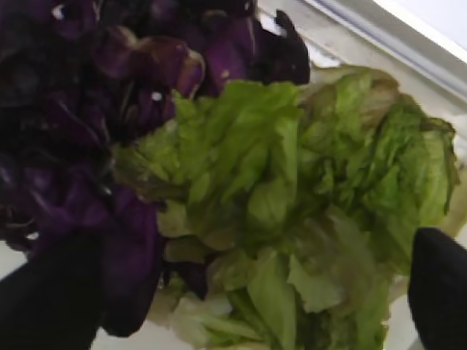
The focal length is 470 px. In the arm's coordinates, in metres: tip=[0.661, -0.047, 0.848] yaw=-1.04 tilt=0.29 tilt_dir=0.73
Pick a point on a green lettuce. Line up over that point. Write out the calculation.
Green lettuce: at (271, 177)
Spot straight below the gripper: (261, 232)
Error right in the image ≈ 0.002 m
Error up in the image ≈ 0.017 m
Image right, in the arm's axes = (cos(yaw), sin(yaw)) = (cos(-1.04), sin(-1.04)) = (0.506, -0.862)
Image up, in the arm's axes = (-sin(yaw), cos(yaw)) = (0.862, 0.506)
Move = error right * image right + error up * image up = 0.002 * (0.506, -0.862) + 0.017 * (0.862, 0.506) = (0.016, 0.007) m
Target = tip + move = (0.661, -0.047) + (0.016, 0.007) = (0.677, -0.040) m
Distance to move = sqrt(0.016^2 + 0.007^2) = 0.017 m
Lined up before moving (within 0.02 m)? 0.017 < 0.02, so yes
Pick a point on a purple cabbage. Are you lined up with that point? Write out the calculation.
Purple cabbage: at (72, 63)
Spot straight below the gripper: (261, 232)
Error right in the image ≈ -0.064 m
Error up in the image ≈ 0.051 m
Image right, in the arm's axes = (cos(yaw), sin(yaw)) = (cos(-1.04), sin(-1.04)) = (0.506, -0.862)
Image up, in the arm's axes = (-sin(yaw), cos(yaw)) = (0.862, 0.506)
Move = error right * image right + error up * image up = -0.064 * (0.506, -0.862) + 0.051 * (0.862, 0.506) = (0.012, 0.081) m
Target = tip + move = (0.661, -0.047) + (0.012, 0.081) = (0.673, 0.034) m
Distance to move = sqrt(0.012^2 + 0.081^2) = 0.082 m
Lined up (within 0.02 m)? 0.082 >= 0.02, so no
